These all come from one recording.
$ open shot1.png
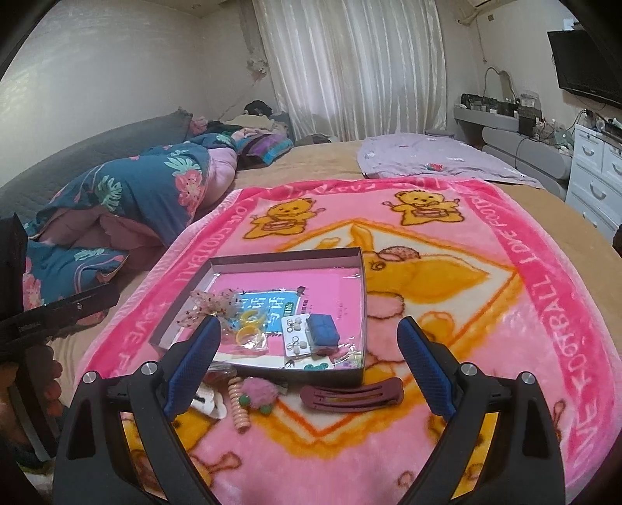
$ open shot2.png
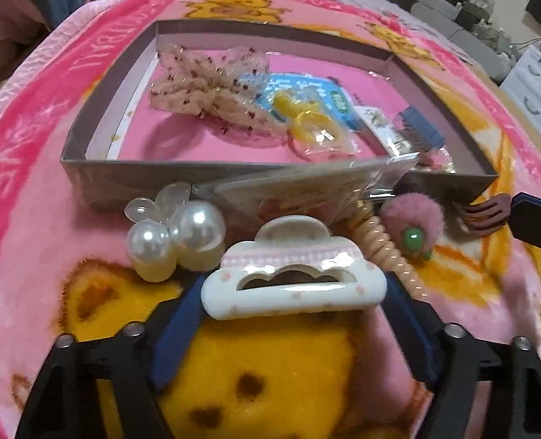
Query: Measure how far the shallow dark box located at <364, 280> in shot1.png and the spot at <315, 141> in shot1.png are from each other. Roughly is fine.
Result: Around 2.32 meters.
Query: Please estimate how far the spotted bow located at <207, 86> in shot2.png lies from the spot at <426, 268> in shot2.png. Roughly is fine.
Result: That's roughly 0.19 meters.
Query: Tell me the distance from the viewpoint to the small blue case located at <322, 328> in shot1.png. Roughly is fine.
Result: 0.27 meters, roughly.
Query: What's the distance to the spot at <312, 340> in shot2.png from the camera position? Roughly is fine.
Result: 0.11 meters, roughly.
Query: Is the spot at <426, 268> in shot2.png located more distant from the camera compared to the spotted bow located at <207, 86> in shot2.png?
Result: No.
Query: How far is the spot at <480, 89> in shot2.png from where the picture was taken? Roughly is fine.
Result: It's roughly 0.46 meters from the lens.
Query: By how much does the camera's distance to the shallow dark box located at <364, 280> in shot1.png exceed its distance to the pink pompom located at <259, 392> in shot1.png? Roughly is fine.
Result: About 0.12 meters further away.
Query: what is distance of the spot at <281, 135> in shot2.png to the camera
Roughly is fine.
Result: About 0.18 meters.
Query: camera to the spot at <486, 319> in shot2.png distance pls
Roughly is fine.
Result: That's 0.13 meters.
